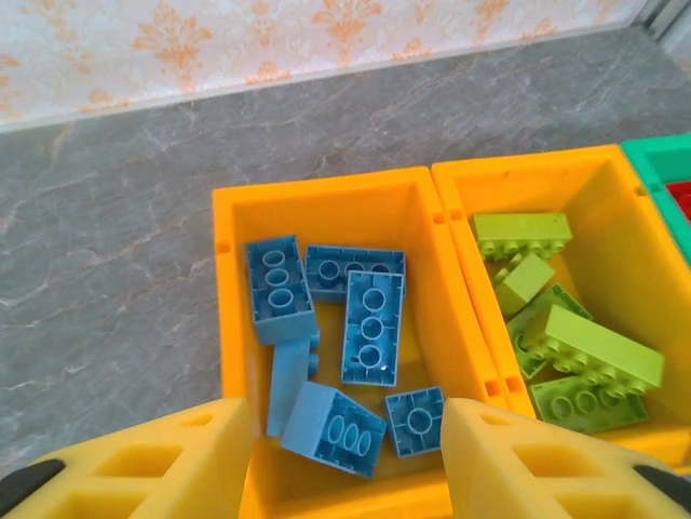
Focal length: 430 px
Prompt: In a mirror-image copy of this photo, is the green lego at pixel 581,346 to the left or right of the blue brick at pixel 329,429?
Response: Left.

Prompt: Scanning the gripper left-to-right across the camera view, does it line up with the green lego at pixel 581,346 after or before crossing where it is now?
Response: After.

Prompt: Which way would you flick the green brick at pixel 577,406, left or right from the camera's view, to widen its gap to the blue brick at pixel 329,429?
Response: Right.

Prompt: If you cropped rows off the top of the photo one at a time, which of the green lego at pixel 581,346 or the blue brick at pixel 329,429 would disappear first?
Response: The green lego.

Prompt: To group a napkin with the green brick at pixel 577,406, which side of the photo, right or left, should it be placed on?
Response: Right.

